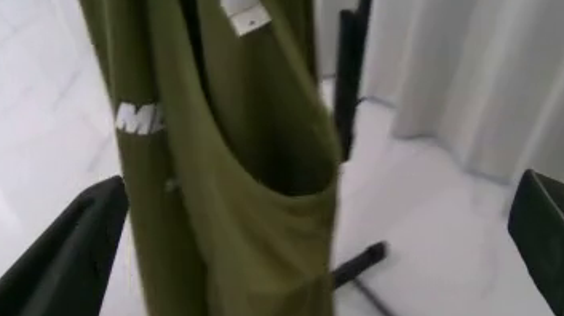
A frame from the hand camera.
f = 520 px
the point at (x=478, y=19) or the point at (x=395, y=50) farther away	The point at (x=395, y=50)
the point at (x=32, y=67) range from camera	6ft
estimated depth of the point at (x=419, y=197)	5ft
depth of the point at (x=398, y=169)	5ft
Euclidean the point at (x=355, y=233)–the point at (x=476, y=69)	2ft
the point at (x=476, y=69) camera range	5ft
the point at (x=355, y=233) camera depth	5ft
